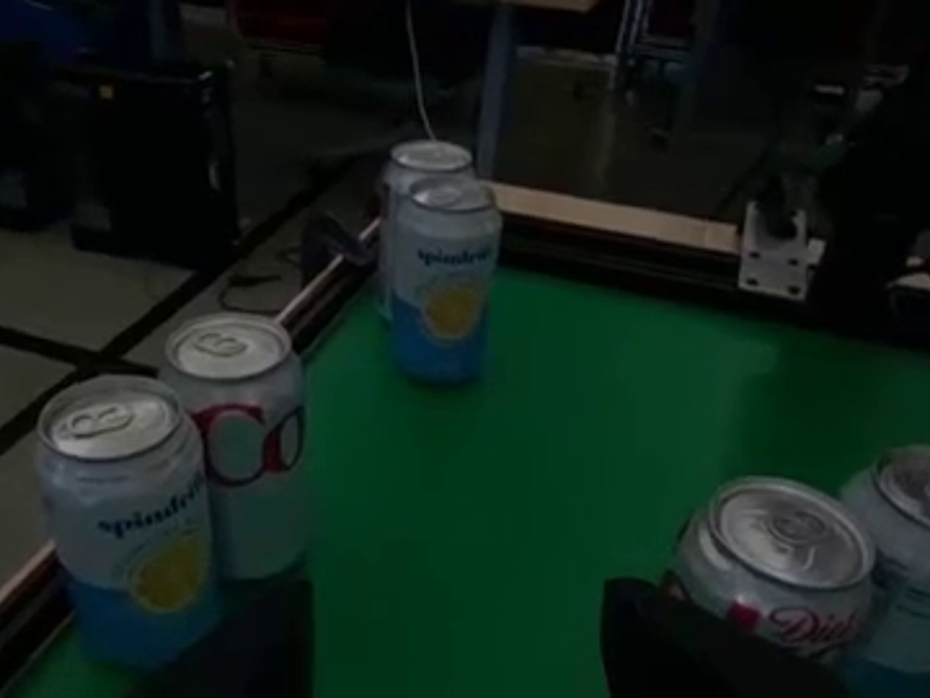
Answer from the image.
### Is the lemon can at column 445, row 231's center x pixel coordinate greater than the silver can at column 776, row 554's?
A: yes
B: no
B

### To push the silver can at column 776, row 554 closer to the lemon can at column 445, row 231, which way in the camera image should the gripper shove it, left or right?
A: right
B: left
B

